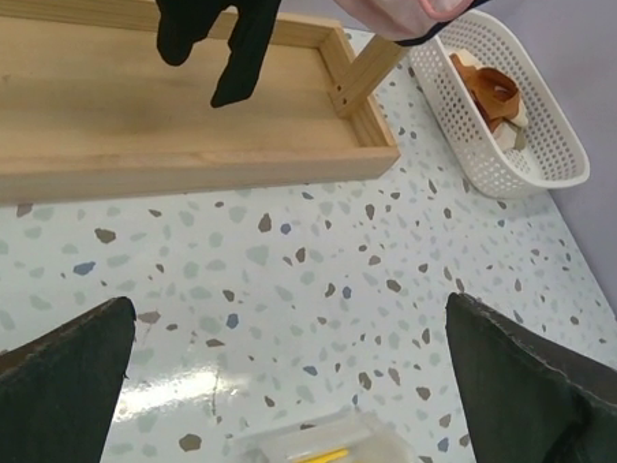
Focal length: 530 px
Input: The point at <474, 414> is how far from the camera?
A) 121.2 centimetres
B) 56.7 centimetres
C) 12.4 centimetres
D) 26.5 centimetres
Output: C) 12.4 centimetres
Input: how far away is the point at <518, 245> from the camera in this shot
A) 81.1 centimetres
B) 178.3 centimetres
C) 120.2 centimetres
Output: A) 81.1 centimetres
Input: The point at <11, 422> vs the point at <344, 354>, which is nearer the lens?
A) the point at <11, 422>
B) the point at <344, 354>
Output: A) the point at <11, 422>
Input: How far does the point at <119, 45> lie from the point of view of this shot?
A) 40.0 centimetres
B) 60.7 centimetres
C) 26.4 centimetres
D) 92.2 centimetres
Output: B) 60.7 centimetres
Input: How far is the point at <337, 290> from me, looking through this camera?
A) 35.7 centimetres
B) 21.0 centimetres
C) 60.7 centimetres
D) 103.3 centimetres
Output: C) 60.7 centimetres
